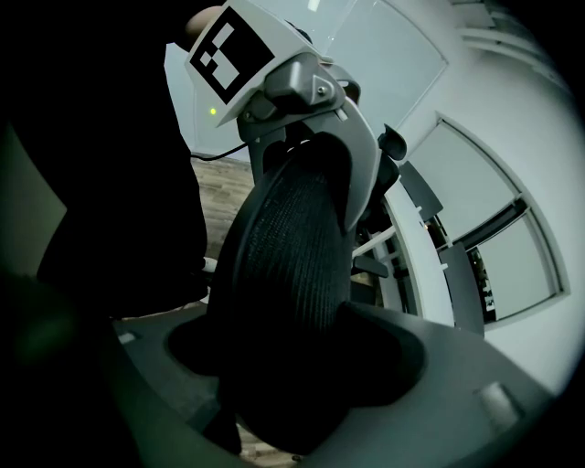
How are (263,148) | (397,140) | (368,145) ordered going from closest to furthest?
(368,145) < (263,148) < (397,140)

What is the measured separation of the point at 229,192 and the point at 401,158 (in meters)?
1.58

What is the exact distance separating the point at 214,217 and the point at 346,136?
4.663 ft

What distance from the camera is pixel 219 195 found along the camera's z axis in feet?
4.44

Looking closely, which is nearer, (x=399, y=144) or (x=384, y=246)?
(x=399, y=144)

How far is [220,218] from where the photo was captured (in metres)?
1.26

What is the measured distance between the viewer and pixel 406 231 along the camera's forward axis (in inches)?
32.89

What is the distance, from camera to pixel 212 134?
1371 mm

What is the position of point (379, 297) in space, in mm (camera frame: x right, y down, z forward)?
(1104, 829, 1493)

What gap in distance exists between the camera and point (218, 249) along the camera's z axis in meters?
1.17

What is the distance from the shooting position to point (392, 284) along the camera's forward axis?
1.50 metres

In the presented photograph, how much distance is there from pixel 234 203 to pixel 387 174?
138.8cm

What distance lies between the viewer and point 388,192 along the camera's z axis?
3.421ft

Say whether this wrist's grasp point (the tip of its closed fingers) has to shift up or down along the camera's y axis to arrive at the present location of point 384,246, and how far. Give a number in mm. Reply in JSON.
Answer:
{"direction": "down", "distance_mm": 146}

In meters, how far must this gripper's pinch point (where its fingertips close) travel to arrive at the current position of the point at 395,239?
2.08

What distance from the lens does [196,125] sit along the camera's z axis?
1.23 metres

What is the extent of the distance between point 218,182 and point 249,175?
38.9 centimetres

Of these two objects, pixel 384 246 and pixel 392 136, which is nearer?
pixel 392 136

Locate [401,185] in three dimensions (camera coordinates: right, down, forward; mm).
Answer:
(1328, -579, 1382)

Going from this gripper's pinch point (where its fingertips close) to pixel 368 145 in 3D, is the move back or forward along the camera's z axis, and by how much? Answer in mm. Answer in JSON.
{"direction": "back", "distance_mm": 25}

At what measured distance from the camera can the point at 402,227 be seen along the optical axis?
2.763 ft

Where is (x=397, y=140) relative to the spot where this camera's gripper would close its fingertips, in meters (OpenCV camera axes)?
(0.688, -0.656, 0.568)

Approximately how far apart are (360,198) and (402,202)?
55.71 inches

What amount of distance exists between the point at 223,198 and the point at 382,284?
2114 millimetres

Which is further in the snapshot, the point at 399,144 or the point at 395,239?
the point at 395,239

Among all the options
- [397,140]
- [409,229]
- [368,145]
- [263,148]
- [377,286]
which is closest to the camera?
[368,145]

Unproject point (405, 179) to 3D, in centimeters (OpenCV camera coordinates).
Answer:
(137.1, -64.5, 135.1)
